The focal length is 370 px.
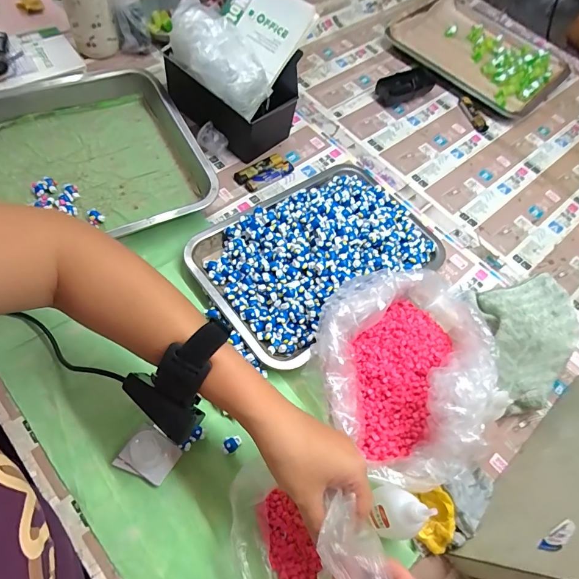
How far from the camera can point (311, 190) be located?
53.8 cm

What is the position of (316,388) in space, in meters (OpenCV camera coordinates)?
(0.027, 0.107, 0.392)

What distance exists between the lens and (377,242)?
495mm

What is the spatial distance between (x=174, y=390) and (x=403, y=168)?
52.4cm

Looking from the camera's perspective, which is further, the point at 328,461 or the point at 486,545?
the point at 486,545

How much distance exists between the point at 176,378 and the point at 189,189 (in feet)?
1.15

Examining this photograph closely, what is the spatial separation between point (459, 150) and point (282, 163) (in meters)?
0.31

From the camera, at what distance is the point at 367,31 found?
844 mm

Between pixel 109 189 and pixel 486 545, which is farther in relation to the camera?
pixel 109 189

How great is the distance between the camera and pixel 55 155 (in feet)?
1.75

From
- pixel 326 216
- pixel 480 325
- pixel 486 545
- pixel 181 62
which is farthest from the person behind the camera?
pixel 181 62

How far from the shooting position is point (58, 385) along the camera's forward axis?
36.4cm

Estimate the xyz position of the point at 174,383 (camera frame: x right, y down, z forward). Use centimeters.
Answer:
(-8.9, 7.3, 27.4)

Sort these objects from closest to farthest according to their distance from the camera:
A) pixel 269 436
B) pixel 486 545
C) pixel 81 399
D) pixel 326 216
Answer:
pixel 269 436
pixel 486 545
pixel 81 399
pixel 326 216

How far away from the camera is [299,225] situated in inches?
19.06

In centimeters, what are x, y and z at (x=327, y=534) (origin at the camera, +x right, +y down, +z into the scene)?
(2.6, 17.0, 24.6)

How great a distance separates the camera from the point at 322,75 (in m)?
0.74

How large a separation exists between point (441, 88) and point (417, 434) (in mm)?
642

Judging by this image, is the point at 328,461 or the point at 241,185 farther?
the point at 241,185

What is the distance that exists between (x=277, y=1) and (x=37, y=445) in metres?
0.66

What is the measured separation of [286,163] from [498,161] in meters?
0.37

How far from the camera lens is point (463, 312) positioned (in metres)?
0.46

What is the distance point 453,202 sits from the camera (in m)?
0.62
